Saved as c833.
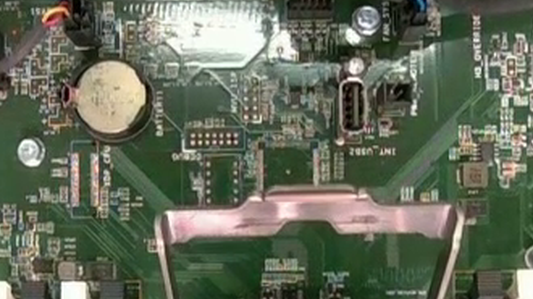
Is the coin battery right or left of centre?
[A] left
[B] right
[A] left
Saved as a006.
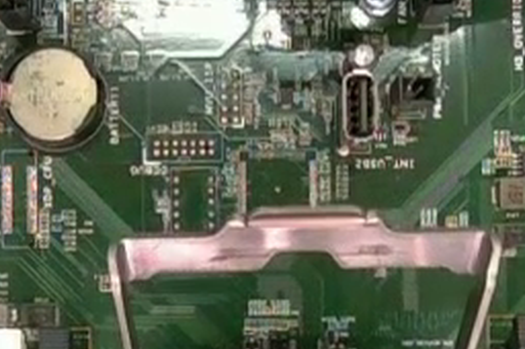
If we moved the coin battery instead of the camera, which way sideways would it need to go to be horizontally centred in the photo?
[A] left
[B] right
[B] right
